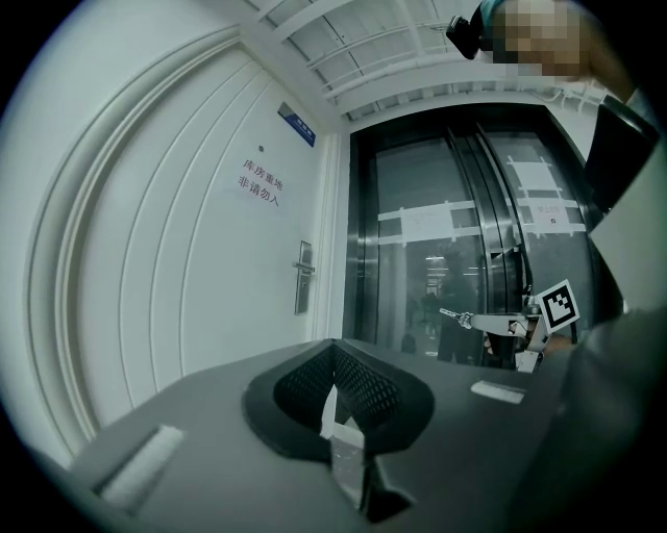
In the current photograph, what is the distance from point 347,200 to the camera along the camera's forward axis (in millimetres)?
1061

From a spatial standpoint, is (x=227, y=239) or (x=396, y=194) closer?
(x=227, y=239)

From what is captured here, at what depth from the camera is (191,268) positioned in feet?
1.088

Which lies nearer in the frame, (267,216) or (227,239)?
(227,239)

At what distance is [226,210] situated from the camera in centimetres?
42.0

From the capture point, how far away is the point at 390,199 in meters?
1.057

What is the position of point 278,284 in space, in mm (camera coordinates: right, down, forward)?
(-210, 84, 586)

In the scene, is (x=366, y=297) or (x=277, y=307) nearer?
(x=277, y=307)

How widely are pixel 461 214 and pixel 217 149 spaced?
1236 mm

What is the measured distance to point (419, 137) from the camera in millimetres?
1004

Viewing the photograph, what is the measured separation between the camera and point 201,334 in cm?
33.5

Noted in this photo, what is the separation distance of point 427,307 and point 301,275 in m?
0.725

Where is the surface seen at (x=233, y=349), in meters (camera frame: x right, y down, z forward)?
(-0.311, 0.271, 0.409)

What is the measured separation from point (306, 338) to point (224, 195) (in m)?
0.673

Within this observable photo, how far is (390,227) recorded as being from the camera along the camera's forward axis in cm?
102.0

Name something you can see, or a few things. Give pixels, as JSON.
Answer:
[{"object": "key", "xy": [451, 312]}]

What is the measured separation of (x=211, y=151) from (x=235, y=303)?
0.489 m

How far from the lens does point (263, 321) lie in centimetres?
51.2
